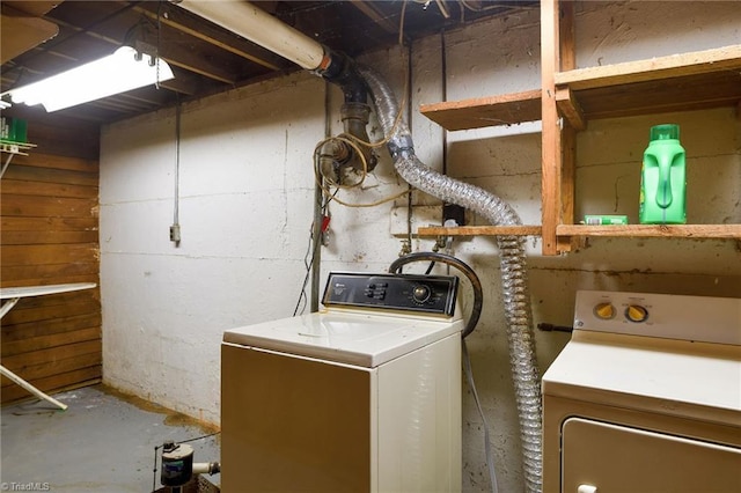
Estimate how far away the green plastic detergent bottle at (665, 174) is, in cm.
122.5
